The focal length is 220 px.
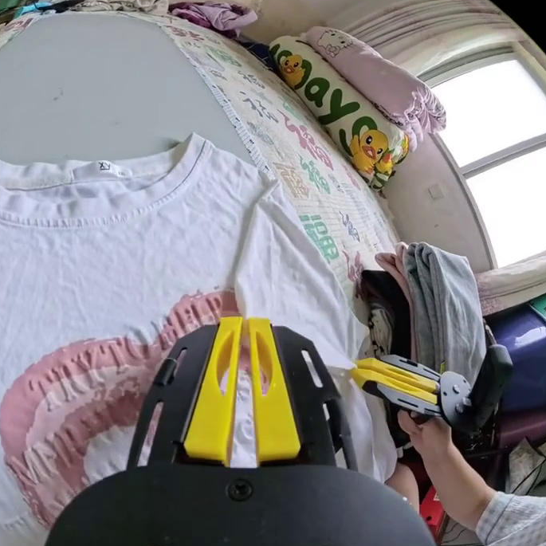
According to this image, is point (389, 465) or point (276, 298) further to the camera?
point (389, 465)

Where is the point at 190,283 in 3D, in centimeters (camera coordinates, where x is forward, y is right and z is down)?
(20.8, -8.0, 0.8)

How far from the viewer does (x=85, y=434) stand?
9.1cm

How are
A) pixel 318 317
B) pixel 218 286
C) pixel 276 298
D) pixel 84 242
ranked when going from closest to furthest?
pixel 84 242
pixel 218 286
pixel 276 298
pixel 318 317

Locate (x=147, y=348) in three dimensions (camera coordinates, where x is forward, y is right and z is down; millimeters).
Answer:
(154, -101, 58)

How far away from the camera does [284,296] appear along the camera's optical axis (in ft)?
0.955

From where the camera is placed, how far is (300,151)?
63.1 cm

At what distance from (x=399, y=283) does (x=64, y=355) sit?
63.3 cm

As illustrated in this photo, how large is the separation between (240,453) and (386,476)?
45.6cm

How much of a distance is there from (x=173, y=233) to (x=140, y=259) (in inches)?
1.89

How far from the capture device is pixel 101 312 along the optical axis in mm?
138

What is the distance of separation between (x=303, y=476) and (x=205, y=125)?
451 mm

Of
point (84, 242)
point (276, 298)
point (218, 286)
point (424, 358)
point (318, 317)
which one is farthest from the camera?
point (424, 358)

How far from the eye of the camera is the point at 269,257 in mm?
298

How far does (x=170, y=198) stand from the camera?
23.0 cm

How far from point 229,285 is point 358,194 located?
0.916 meters

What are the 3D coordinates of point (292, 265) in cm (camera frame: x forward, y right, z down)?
(32.7, 2.9, -1.2)

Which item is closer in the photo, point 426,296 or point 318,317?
point 318,317

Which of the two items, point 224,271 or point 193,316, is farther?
point 224,271

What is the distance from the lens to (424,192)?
1.477 metres

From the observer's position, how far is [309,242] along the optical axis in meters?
0.376

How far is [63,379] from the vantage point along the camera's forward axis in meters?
0.098

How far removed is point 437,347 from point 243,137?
24.32 inches
